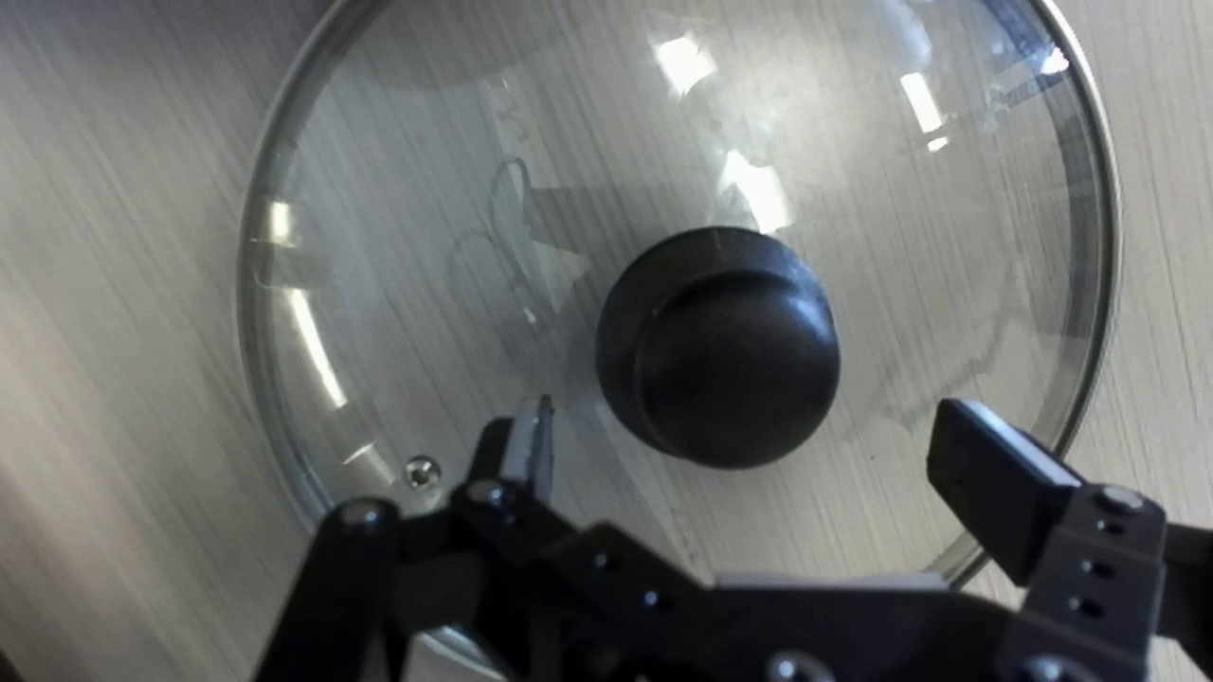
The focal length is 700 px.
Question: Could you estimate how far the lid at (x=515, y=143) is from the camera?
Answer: Roughly 0.196 metres.

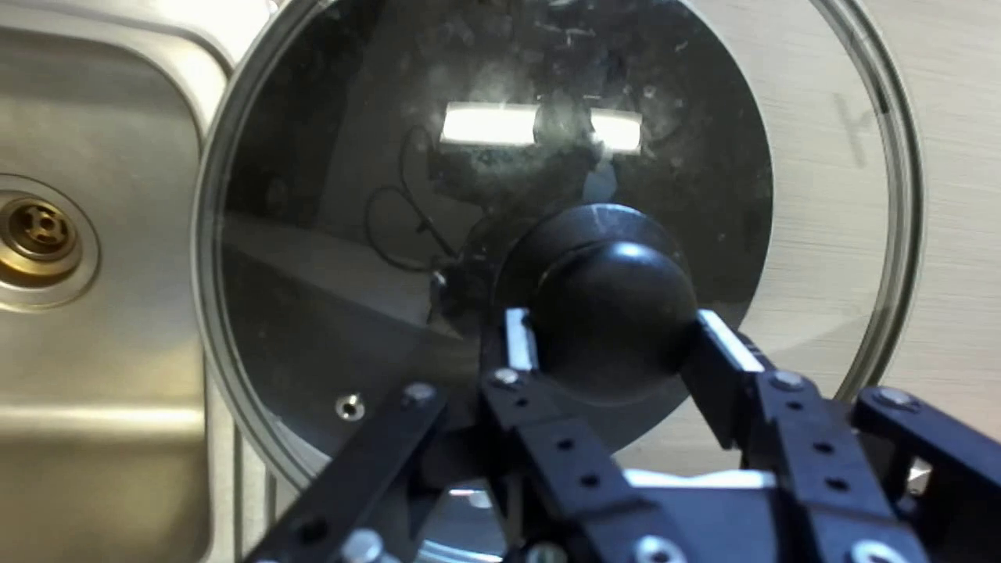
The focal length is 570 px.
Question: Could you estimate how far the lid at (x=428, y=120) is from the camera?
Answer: Roughly 0.192 metres.

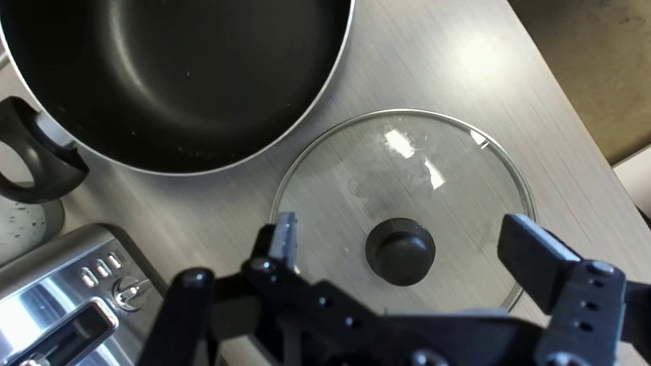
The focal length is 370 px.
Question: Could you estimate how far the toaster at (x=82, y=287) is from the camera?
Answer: Roughly 0.322 metres.

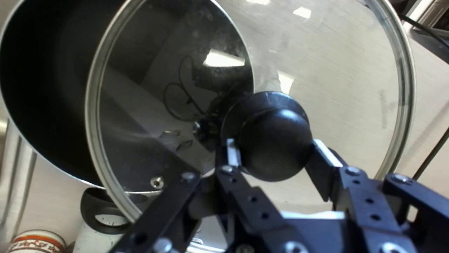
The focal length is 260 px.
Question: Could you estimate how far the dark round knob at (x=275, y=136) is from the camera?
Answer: Roughly 0.145 metres.

